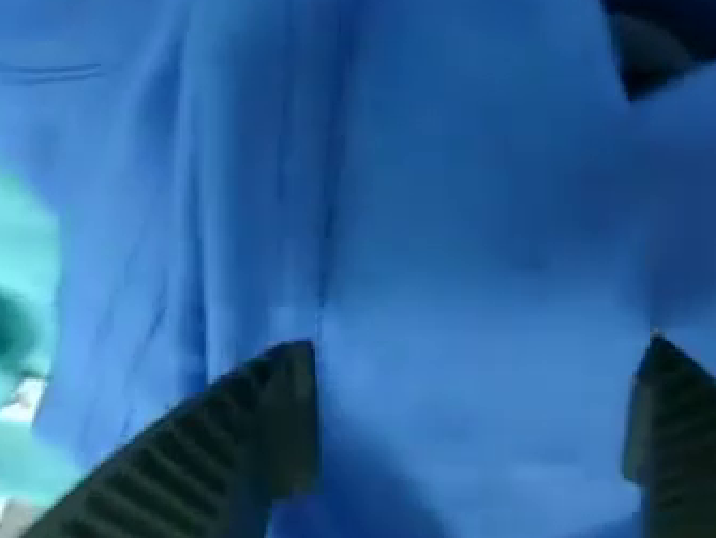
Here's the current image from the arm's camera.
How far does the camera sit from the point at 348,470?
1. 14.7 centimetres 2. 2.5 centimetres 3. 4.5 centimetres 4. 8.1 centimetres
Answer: 1
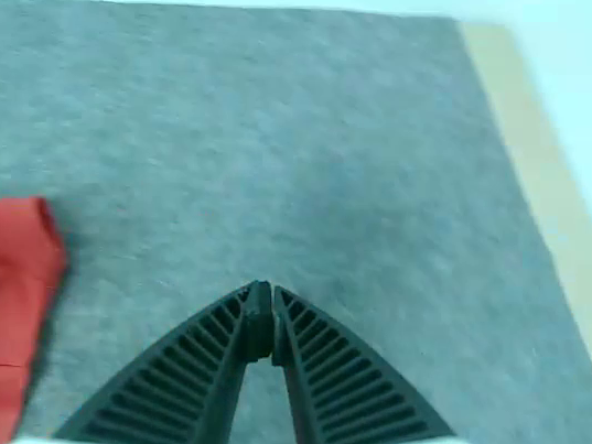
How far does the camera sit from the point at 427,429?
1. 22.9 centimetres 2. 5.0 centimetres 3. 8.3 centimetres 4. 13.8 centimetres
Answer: 3
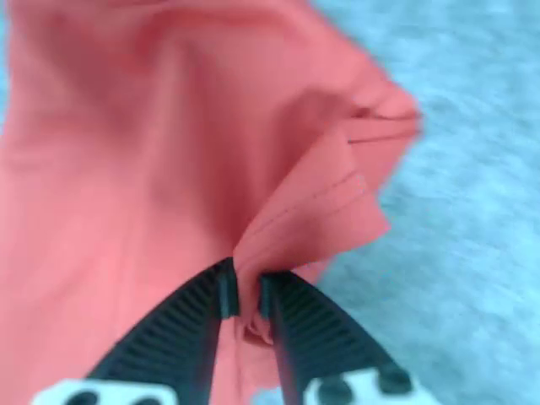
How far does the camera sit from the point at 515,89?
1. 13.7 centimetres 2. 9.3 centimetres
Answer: 1
